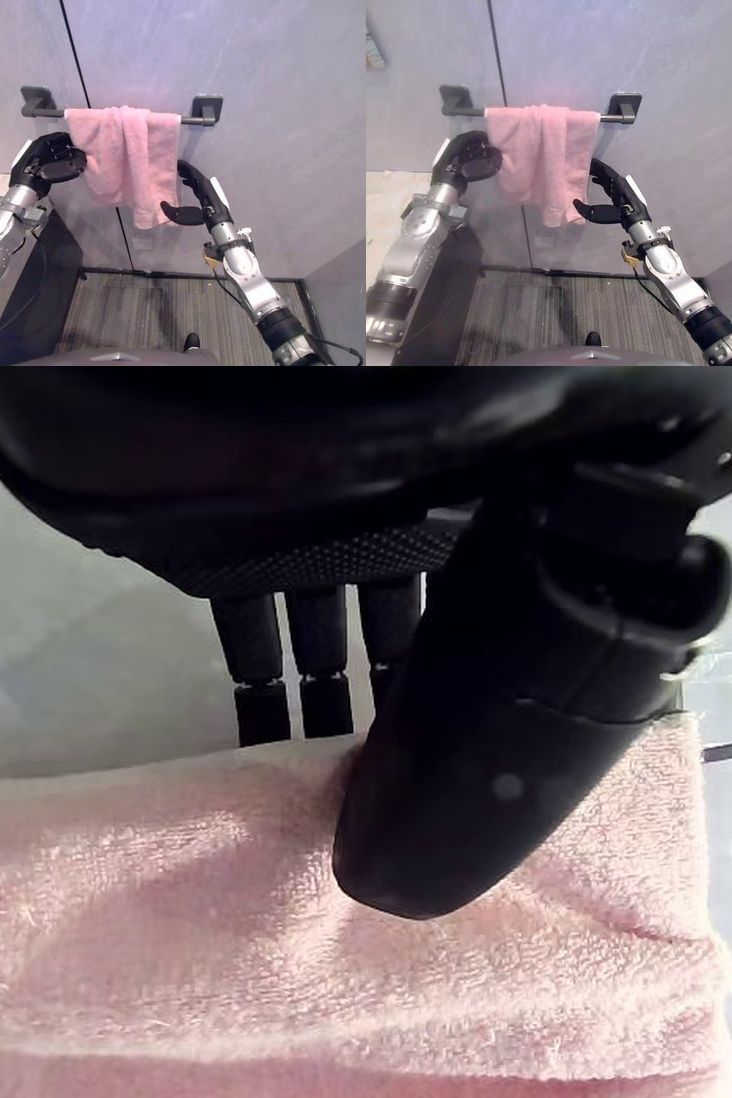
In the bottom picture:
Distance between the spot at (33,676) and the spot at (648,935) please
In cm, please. 22.7
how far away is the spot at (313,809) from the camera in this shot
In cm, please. 11.1
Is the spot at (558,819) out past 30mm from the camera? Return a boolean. True
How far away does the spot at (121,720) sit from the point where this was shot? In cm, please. 19.3
